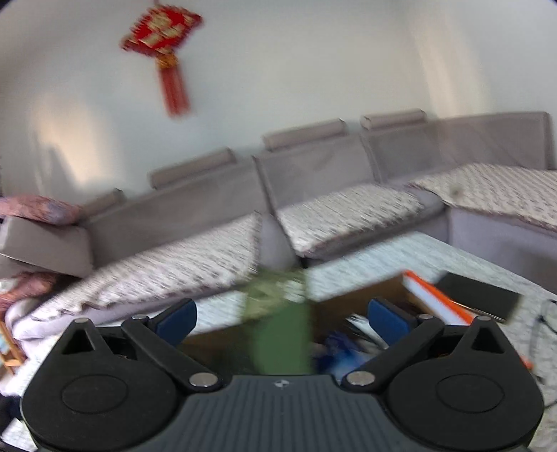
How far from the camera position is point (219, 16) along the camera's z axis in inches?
58.62

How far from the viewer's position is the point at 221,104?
5.405 ft

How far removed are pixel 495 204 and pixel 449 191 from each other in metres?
0.293

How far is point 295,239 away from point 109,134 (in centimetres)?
154.0

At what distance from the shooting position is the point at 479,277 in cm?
35.1

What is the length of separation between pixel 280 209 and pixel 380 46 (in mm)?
1620

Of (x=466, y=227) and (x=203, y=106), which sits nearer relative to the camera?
(x=466, y=227)

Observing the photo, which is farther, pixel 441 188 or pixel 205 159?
pixel 205 159

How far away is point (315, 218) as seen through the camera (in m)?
1.183

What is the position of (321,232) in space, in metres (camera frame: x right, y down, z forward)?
(0.166, 0.024, 1.020)

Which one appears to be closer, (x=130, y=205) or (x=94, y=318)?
(x=94, y=318)

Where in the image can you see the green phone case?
[283, 335]

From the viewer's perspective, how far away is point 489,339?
63mm

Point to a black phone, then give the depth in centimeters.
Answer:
(480, 296), 30.6 centimeters

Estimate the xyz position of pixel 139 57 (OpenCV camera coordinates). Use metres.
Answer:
(-1.015, -1.244, 1.465)

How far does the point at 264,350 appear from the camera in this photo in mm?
214

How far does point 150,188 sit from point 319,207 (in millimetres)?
1134

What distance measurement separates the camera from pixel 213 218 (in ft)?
5.426

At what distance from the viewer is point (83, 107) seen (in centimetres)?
145.5
